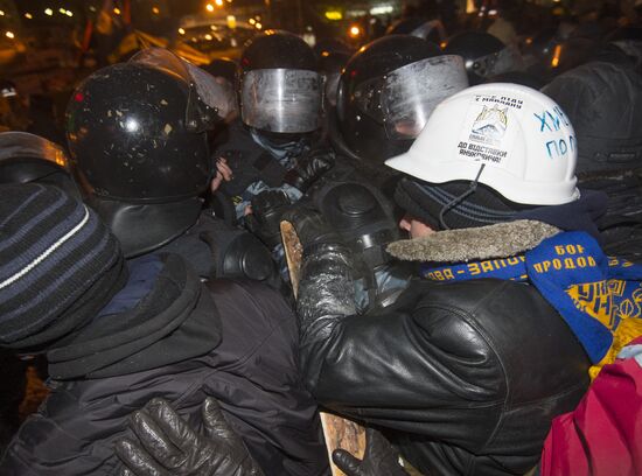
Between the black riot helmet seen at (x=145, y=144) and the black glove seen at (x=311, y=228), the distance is 29.2 cm.
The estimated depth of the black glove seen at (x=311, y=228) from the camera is 78.4 cm.
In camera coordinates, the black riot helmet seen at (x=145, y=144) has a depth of 71.9 cm.
